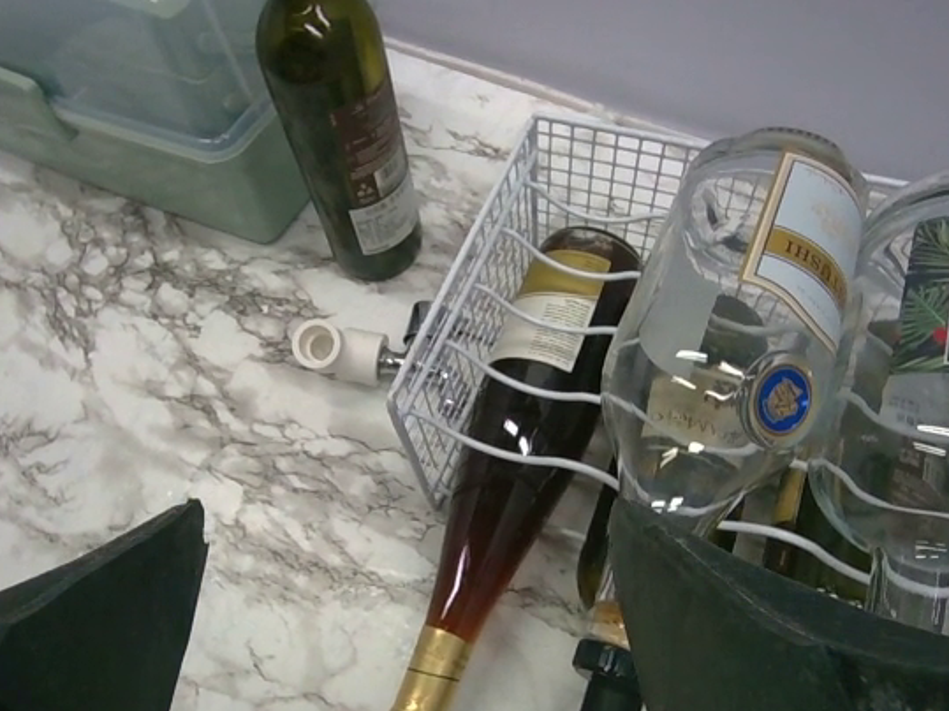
- Is the gap between the gripper fingertips and the white fitting larger than 600 mm, measured in a straight line?
= no
- Tell me if the wine bottle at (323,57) is up or down from the white fitting in this photo.
= up
- which side of the image does the wine bottle need to move toward to line up with the gripper?
= right
